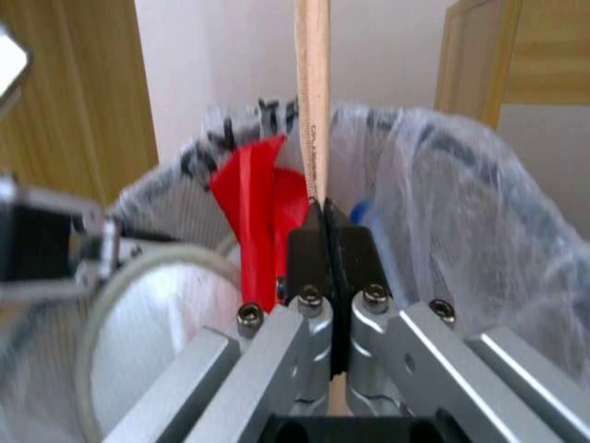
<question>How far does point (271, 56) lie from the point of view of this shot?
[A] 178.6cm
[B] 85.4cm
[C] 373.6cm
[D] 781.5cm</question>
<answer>B</answer>
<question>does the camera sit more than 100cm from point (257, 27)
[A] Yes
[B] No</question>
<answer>B</answer>
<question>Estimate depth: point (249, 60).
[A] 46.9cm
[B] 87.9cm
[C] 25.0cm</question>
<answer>B</answer>
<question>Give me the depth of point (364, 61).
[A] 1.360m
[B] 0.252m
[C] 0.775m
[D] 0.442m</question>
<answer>C</answer>
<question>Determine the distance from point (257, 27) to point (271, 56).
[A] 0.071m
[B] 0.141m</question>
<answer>A</answer>
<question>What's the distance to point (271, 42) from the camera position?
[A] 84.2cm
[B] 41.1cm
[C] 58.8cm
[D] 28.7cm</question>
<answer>A</answer>
